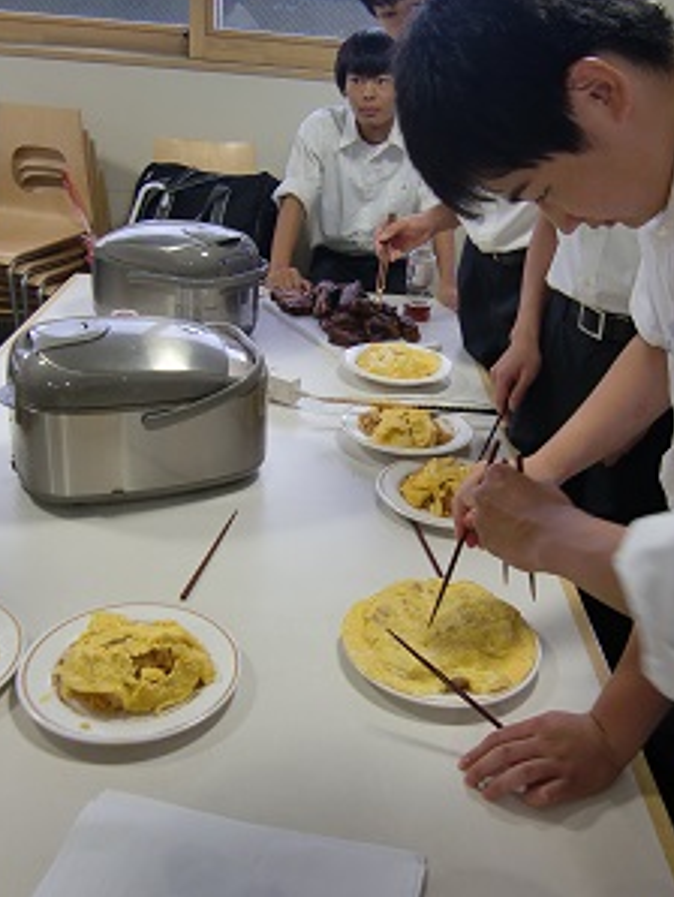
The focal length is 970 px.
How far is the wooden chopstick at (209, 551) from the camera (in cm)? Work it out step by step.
Edge pixels: (237, 510), (181, 602)
Physical span: about 13.6 cm
Apparent span = sqrt((237 - 181)^2 + (602 - 510)^2) = 108 px
Distance from the camera = focal length * physical span / apparent span = 970 * 13.6 / 108 = 122.1 cm
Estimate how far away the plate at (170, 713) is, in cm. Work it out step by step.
Edge pixels: (16, 695), (238, 655)
Physical span: about 23.0 cm
Apparent span = sqrt((238 - 16)^2 + (695 - 655)^2) = 226 px
Distance from the camera = focal length * physical span / apparent span = 970 * 23.0 / 226 = 98.7 cm
